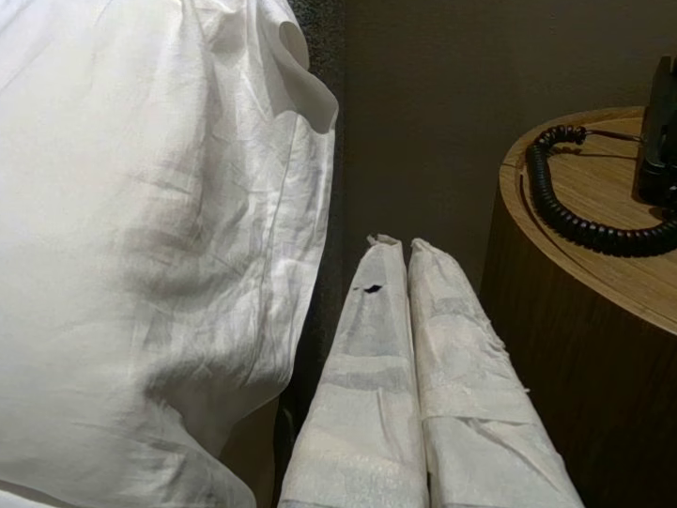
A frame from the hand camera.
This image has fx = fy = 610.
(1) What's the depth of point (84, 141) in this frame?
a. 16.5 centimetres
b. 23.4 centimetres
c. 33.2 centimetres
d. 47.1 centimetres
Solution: c
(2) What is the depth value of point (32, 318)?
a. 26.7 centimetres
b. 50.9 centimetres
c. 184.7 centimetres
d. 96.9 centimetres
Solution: a
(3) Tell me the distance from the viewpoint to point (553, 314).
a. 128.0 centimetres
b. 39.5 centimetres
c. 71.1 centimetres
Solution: b
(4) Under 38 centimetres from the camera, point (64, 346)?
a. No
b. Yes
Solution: b
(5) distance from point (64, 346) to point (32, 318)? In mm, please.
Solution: 19 millimetres
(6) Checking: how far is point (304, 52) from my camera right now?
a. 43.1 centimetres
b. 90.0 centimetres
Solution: a
